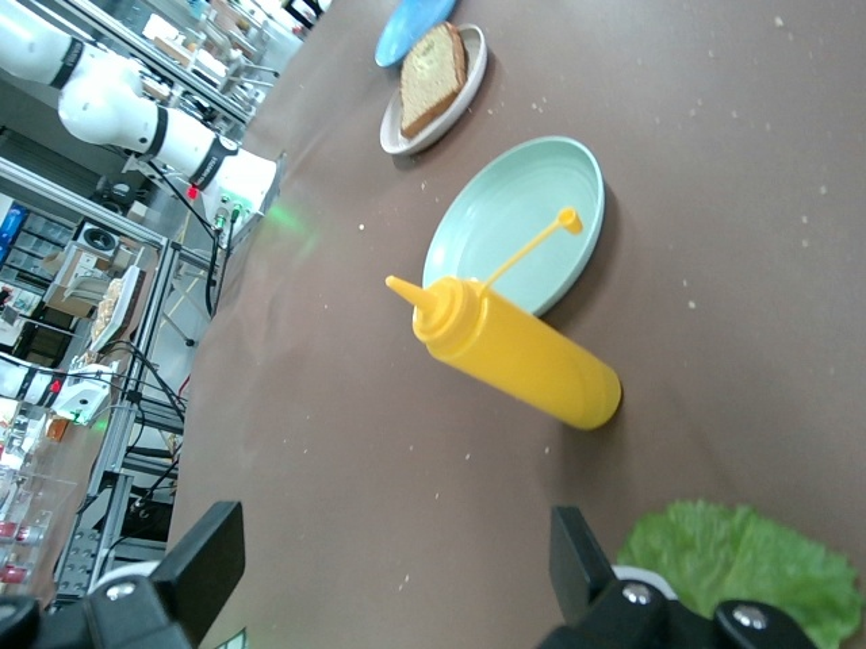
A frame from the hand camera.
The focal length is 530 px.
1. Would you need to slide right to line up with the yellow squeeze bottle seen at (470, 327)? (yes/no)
Yes.
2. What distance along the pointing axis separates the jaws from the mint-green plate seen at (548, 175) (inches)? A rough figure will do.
13
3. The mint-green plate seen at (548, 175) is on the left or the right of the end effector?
right
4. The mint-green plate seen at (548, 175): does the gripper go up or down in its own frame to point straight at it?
up
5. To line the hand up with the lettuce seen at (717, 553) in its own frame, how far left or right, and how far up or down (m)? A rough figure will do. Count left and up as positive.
-0.15, -0.07
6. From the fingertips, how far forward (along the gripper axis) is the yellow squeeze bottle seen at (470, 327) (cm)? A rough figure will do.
11
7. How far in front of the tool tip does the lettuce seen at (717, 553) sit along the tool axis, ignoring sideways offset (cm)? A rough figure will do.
9
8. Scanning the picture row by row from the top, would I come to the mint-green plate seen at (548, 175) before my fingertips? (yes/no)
Yes.
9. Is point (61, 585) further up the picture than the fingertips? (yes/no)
No.
